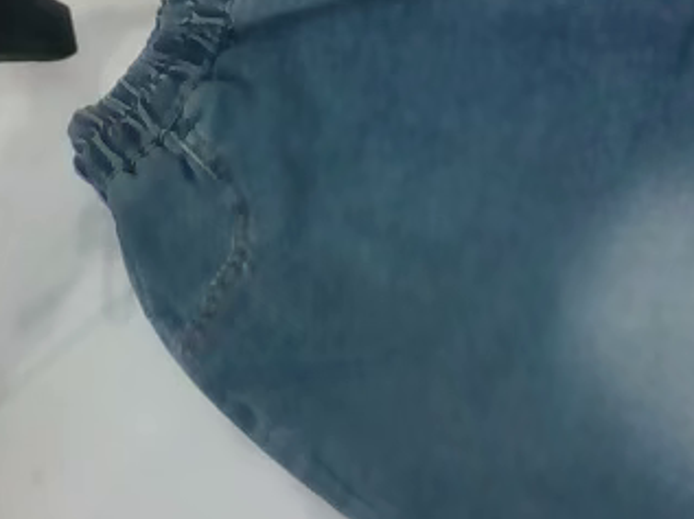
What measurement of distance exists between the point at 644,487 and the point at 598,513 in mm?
16

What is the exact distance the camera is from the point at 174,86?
580mm

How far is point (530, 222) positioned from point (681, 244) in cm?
5.6

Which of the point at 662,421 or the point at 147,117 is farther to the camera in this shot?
the point at 147,117

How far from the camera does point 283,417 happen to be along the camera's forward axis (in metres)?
0.491

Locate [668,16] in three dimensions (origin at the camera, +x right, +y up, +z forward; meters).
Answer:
(0.111, 0.084, 0.474)

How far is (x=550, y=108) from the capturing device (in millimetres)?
488

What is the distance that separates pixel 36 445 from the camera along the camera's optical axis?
1.883ft

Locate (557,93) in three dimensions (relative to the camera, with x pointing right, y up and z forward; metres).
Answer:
(0.076, 0.060, 0.489)

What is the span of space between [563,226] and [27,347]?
0.260m

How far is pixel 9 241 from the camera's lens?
2.058 ft

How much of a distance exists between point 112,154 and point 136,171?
0.051 feet

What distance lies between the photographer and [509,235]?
0.479 metres

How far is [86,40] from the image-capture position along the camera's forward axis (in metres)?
0.643

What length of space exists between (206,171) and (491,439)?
0.582 feet

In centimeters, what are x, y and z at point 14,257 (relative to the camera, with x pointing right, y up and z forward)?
(-15.6, 0.1, 62.2)

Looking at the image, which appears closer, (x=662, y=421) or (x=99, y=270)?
(x=662, y=421)

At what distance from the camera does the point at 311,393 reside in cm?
49.0

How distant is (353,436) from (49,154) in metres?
0.242

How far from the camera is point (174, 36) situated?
589 millimetres
